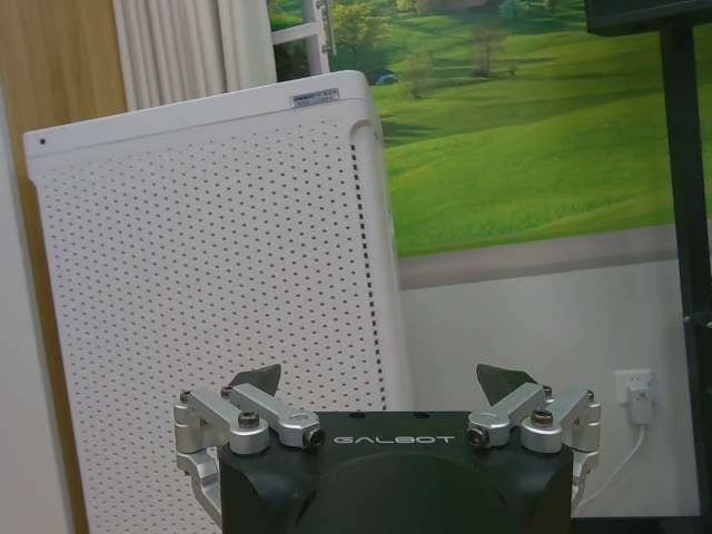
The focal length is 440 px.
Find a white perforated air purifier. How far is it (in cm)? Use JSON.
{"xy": [218, 238], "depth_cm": 65.2}
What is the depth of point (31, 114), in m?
0.791
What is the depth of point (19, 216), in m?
0.743
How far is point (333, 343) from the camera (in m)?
0.634
